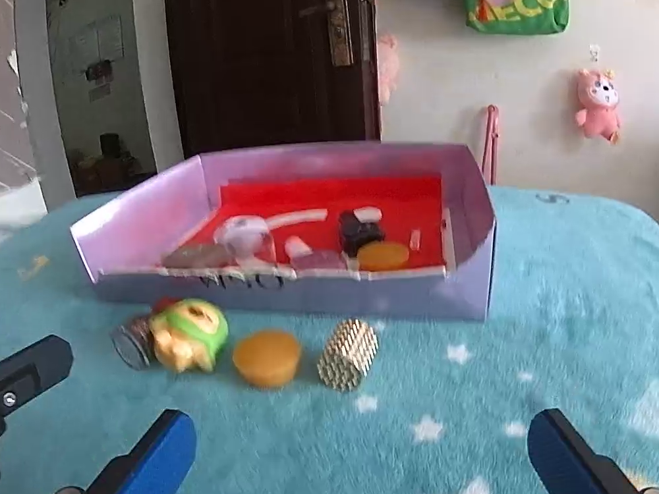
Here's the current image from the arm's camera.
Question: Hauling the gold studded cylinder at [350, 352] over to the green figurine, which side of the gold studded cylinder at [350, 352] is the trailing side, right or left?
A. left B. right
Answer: B. right

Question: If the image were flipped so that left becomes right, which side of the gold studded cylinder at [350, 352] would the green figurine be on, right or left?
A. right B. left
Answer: A. right

